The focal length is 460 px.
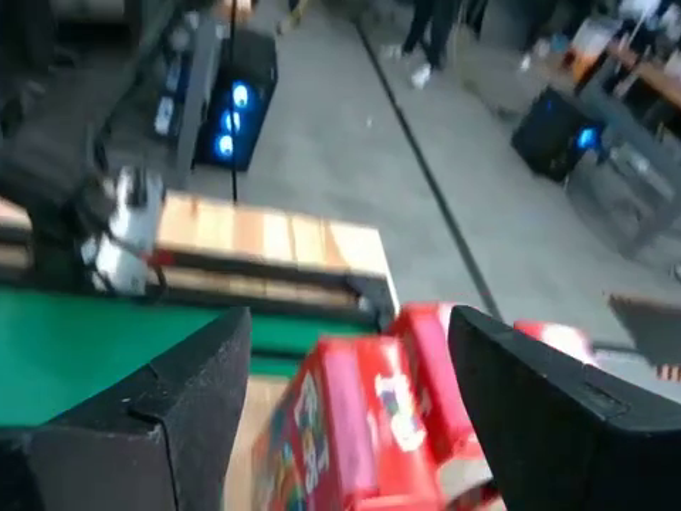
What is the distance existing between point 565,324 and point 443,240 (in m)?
0.646

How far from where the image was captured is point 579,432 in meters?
0.065

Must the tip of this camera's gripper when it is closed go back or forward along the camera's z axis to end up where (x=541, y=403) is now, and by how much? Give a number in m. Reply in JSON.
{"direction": "back", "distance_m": 0.036}

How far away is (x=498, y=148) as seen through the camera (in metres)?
3.140

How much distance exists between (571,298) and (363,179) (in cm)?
114.4

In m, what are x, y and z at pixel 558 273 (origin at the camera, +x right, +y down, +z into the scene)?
(1.088, 0.089, 2.354)

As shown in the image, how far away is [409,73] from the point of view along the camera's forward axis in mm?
3550

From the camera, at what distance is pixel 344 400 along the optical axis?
179mm

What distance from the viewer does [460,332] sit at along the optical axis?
0.335 ft

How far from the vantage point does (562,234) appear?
262.8 cm

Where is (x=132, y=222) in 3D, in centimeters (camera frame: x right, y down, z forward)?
(-24.1, -3.9, 52.2)

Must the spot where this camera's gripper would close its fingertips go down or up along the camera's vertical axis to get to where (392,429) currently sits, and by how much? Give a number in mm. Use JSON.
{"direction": "down", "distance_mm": 47}

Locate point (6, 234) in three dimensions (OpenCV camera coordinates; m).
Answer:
(-0.341, -0.021, 0.452)

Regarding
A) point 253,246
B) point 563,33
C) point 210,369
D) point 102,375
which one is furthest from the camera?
point 563,33

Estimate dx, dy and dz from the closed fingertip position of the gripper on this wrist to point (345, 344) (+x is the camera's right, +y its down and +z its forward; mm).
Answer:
(-4, 19, 87)

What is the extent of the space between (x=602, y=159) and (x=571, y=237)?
2.835 feet

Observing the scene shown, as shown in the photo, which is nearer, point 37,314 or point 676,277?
point 37,314

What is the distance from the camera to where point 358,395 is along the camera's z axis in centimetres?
18.0

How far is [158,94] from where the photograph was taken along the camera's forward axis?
5.966 feet

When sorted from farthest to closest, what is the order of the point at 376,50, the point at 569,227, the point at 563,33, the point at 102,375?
the point at 563,33
the point at 376,50
the point at 569,227
the point at 102,375

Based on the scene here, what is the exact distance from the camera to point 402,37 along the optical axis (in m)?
4.114

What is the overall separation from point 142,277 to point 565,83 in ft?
12.169

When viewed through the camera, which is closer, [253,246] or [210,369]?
[210,369]

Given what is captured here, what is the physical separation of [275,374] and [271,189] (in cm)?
157.8

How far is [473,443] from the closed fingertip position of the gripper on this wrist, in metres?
0.105

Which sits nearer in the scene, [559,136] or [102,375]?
[102,375]

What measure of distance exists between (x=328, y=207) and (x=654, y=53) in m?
2.512
